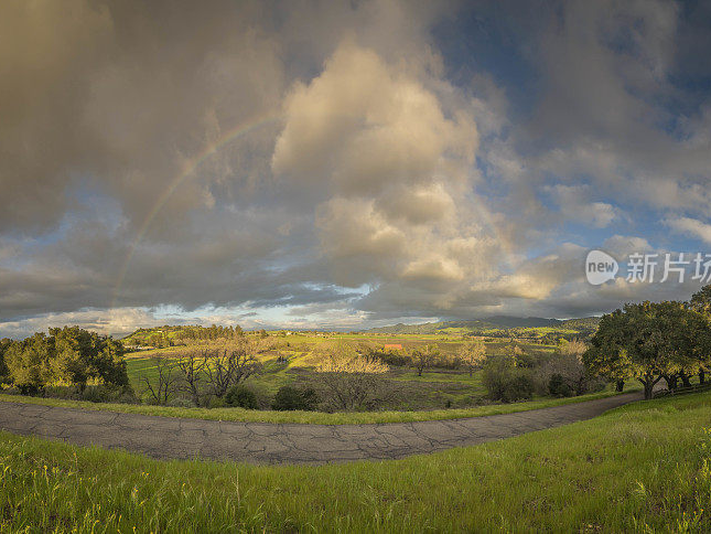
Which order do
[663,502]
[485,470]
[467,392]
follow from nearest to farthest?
[663,502] < [485,470] < [467,392]

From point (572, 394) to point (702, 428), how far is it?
56.9 m

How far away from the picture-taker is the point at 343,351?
52287 millimetres

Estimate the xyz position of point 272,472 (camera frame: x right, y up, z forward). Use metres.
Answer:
(-1.69, -4.44, 7.18)

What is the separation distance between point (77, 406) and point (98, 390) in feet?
108

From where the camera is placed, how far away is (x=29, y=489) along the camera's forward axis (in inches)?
180

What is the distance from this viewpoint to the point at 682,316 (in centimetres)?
3157

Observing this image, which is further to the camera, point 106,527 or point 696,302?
point 696,302

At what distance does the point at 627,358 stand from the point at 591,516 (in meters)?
37.3

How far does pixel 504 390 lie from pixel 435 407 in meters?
12.6

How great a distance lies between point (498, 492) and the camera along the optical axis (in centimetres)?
544

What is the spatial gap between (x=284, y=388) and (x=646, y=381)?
40.0 meters

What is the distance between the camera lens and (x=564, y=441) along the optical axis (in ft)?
33.8

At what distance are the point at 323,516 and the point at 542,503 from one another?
3.42 m

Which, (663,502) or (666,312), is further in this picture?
(666,312)

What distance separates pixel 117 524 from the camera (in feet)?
11.7

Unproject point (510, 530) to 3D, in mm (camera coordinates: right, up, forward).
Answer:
(1983, -3315, 3852)

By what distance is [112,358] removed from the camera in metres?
55.8

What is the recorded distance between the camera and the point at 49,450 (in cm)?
745

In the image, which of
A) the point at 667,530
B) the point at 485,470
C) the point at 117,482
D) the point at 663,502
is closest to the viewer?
the point at 667,530

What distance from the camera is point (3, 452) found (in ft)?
21.3

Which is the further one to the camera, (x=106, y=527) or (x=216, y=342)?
(x=216, y=342)

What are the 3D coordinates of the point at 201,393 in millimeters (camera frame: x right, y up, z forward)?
(-21462, -18278, 49140)
